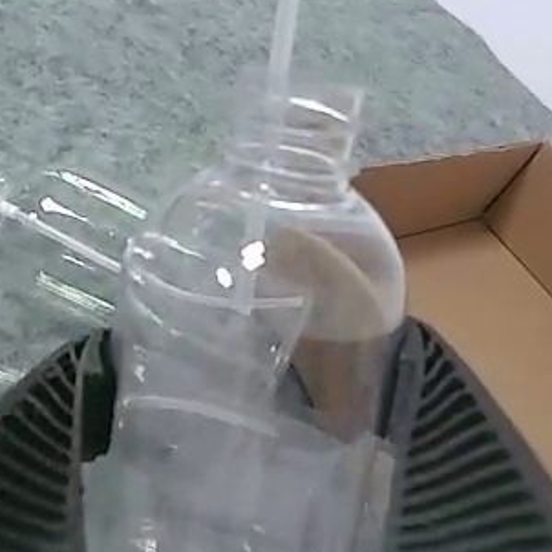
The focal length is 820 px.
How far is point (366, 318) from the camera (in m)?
0.125
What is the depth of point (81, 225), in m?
0.284
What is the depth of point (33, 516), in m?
0.091
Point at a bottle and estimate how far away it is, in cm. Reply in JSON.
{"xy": [258, 317], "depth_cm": 12.6}
